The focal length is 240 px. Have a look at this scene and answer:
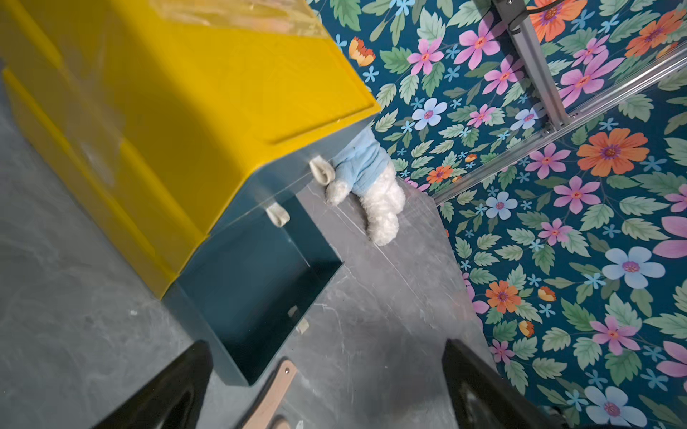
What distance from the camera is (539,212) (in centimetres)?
71.1

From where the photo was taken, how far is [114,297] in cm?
22.4

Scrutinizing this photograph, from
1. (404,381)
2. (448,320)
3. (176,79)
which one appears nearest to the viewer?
(176,79)

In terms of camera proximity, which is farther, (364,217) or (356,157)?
(364,217)

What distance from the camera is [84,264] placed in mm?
221

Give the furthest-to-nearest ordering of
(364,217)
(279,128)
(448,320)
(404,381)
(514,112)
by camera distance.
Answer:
(514,112)
(448,320)
(364,217)
(404,381)
(279,128)

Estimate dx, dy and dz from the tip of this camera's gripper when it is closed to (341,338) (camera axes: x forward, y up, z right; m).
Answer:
(0.273, -0.126, 0.014)

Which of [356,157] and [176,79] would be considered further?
[356,157]

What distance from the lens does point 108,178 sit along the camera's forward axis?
0.170 m

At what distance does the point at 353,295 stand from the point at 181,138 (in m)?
0.371

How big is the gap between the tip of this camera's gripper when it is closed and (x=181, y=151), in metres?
0.113

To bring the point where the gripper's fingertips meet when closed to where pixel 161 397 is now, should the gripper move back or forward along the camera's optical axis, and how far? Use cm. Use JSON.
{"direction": "back", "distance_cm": 3.0}

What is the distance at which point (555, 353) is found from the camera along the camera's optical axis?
62.3cm

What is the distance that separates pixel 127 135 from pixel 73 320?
175 millimetres

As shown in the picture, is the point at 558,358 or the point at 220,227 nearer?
the point at 220,227

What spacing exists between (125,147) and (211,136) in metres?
0.078

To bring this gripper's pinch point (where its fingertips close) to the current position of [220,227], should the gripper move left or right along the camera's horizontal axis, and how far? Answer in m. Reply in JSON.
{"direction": "left", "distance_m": 0.072}

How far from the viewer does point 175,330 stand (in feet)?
0.801

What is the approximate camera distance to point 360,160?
48.5cm

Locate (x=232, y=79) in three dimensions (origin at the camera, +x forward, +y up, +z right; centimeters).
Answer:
(12.0, 6.4, -5.0)

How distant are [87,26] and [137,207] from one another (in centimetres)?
9.8

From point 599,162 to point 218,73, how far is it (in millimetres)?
927

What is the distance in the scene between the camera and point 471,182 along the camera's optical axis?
0.856 metres

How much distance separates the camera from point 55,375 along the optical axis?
0.184m

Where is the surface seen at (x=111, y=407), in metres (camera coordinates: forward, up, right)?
(0.194, -0.146, -0.180)

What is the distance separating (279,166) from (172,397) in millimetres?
97

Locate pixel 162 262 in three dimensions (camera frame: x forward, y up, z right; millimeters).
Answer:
(193, -35, -136)
